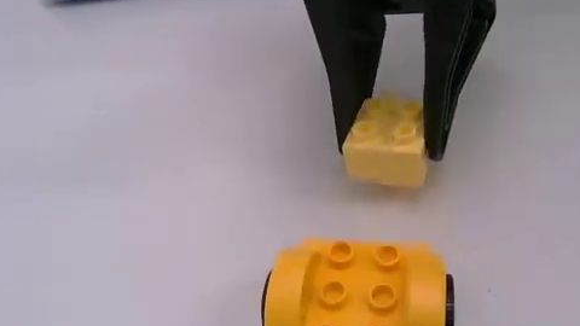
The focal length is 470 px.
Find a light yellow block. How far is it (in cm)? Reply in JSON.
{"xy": [383, 150], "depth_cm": 18.6}
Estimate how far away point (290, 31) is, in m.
0.32
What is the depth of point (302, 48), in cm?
30.5
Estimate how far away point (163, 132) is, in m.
0.26
